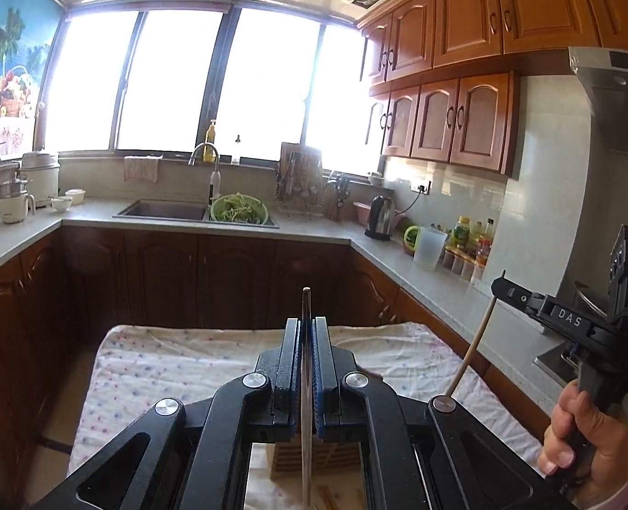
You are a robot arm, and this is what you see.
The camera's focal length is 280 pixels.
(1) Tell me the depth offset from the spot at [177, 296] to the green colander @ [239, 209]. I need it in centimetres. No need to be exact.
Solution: Depth difference is 22 cm.
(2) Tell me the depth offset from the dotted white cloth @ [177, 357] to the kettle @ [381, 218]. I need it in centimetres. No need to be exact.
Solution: Depth difference is 98 cm.
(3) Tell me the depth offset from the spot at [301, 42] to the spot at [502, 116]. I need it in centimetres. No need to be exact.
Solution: Depth difference is -82 cm.
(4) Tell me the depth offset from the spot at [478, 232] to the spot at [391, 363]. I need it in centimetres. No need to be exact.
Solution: Depth difference is -63 cm.
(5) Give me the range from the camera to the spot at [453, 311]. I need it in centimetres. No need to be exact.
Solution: Close to 77 cm.
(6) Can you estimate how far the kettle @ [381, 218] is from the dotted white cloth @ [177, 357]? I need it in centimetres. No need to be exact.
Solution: It comes to 122 cm.
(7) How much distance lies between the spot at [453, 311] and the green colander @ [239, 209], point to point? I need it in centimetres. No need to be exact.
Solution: That's roughly 112 cm.
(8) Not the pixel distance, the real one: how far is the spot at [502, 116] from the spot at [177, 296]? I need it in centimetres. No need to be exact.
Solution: approx 158 cm
